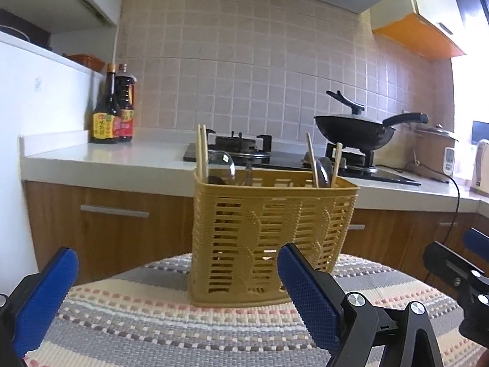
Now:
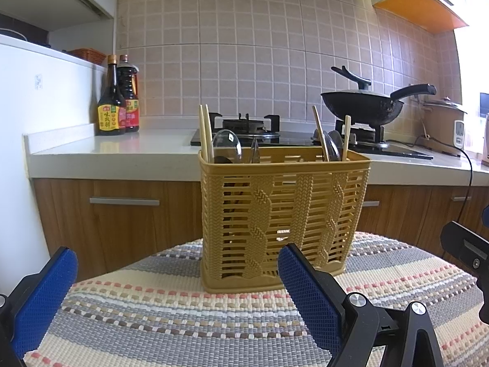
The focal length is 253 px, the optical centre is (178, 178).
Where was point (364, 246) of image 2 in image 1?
[347, 268]
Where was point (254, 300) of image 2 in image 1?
[238, 315]
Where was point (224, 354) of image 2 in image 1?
[209, 364]
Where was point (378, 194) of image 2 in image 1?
[365, 218]
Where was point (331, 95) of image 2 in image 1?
[324, 119]
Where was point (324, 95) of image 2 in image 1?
[317, 119]
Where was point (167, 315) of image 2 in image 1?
[154, 325]
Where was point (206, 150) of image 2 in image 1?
[201, 169]
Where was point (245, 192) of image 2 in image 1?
[236, 212]
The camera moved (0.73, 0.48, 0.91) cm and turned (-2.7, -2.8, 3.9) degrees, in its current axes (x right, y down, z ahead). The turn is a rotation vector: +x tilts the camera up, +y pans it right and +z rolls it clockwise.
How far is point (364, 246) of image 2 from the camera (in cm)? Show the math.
Same point in image 1: (347, 268)
Lens distortion: too large to triangulate
Estimated depth: about 29.0 cm
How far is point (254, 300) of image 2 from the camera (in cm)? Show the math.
Same point in image 1: (238, 315)
Lens distortion: too large to triangulate
Estimated depth: about 23.6 cm
